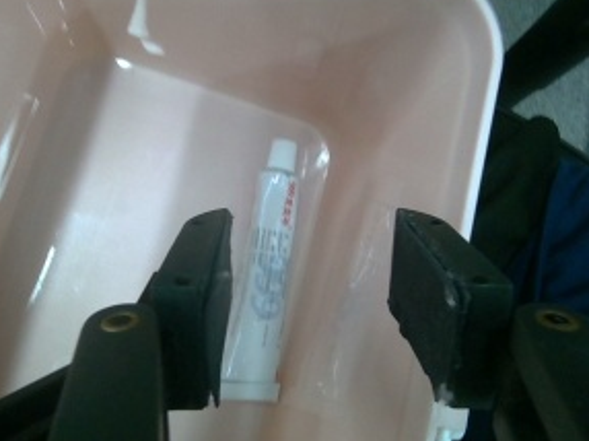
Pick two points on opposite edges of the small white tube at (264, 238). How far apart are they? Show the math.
Actual span ≈ 13.1 cm
Edge pixels: (249, 399), (274, 140)
Span in the image = √((274 - 249)² + (399 - 140)²) = 260 px
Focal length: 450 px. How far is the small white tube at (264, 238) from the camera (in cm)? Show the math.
Distance from the camera = focal length · actual span / span in the image = 450 · 13.1 / 260 = 22.7 cm
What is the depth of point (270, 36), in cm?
18.1
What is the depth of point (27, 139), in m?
0.206
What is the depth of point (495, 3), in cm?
109.5
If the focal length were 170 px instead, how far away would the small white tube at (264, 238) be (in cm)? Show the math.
Distance from the camera = focal length · actual span / span in the image = 170 · 13.1 / 260 = 8.6 cm
